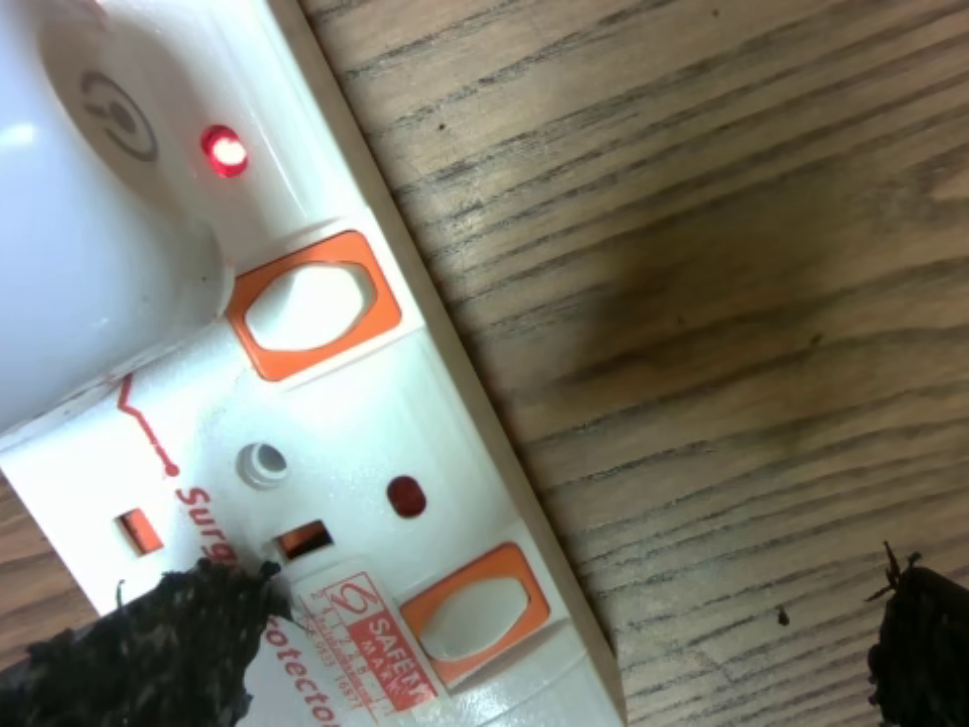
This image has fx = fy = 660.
[request] Estimate the distance between the fingertips and the glowing red light.
a: 7.2 in b: 4.7 in c: 3.1 in
[reply] c
